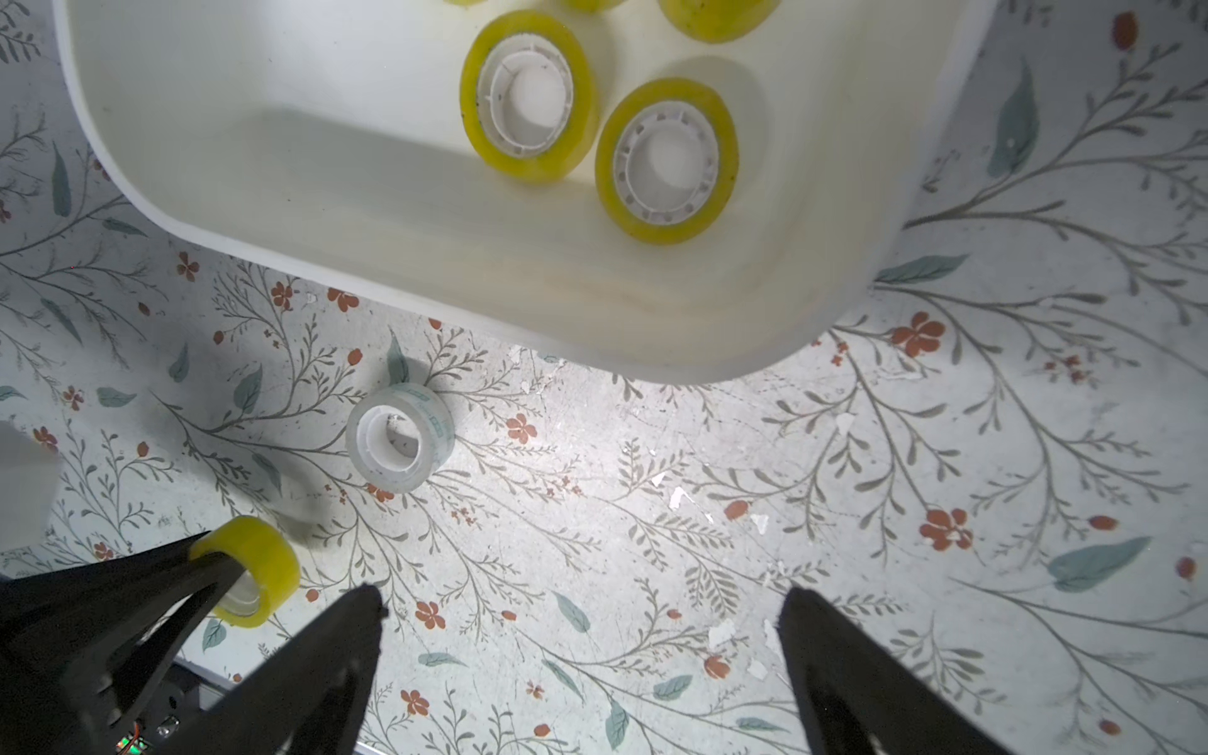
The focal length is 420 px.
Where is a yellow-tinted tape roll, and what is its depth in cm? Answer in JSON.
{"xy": [245, 538], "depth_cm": 20.7}
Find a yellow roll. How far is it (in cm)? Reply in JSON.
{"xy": [660, 211], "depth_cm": 15.2}
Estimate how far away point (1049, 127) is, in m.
0.14
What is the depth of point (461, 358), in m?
0.20
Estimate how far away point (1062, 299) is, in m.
0.15
